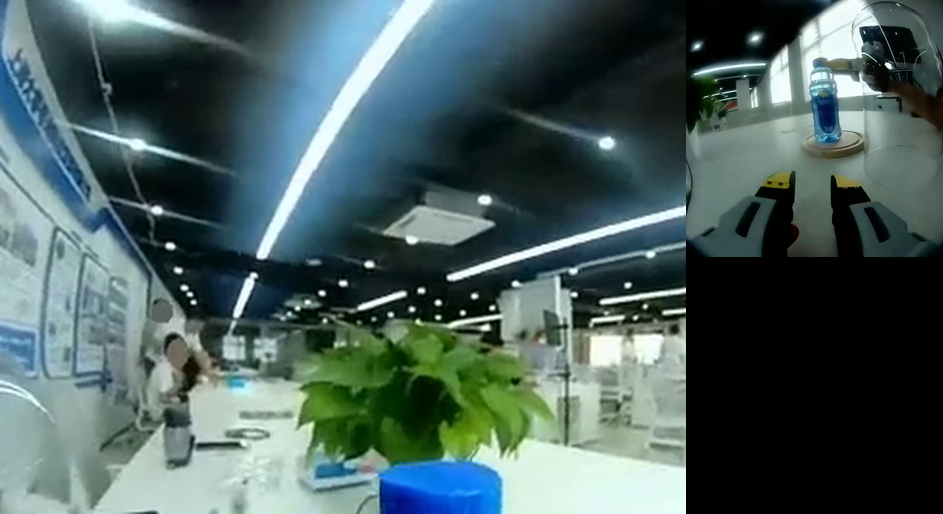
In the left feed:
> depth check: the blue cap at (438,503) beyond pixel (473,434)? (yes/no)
No
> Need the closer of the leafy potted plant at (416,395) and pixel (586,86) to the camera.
leafy potted plant at (416,395)
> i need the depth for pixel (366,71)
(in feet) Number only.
7.3
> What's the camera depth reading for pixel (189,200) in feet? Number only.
14.6
